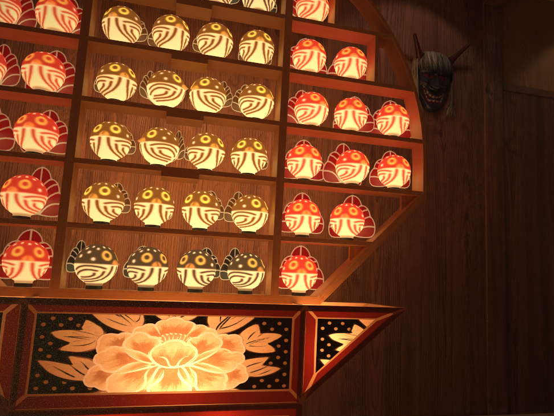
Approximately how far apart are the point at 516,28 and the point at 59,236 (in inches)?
110

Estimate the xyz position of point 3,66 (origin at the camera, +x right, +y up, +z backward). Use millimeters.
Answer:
(-933, 483, -1807)

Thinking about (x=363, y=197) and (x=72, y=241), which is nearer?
(x=72, y=241)

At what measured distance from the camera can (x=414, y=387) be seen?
257cm

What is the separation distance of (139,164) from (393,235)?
1.42m

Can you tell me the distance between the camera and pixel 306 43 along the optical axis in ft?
6.60

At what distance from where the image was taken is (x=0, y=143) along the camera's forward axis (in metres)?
1.84

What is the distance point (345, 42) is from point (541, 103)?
1.29 metres

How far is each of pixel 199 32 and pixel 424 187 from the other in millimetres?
1079

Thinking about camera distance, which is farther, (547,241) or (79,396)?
(547,241)

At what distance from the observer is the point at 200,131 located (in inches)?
99.0

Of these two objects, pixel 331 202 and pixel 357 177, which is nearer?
pixel 357 177

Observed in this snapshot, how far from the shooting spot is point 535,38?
3.02 m

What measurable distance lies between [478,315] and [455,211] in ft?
1.92

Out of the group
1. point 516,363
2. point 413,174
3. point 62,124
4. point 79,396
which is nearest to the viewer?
point 79,396

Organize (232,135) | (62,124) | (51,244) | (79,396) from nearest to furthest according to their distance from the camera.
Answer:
1. (79,396)
2. (62,124)
3. (51,244)
4. (232,135)

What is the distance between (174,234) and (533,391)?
2194mm

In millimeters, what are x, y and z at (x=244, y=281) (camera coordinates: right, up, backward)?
(-114, -264, -1842)

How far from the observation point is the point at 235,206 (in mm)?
1894

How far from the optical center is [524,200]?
9.38 ft

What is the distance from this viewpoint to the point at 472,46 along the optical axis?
9.58 ft

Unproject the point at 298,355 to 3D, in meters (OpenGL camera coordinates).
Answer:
(0.07, -0.50, -1.72)

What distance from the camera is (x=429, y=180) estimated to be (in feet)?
9.01
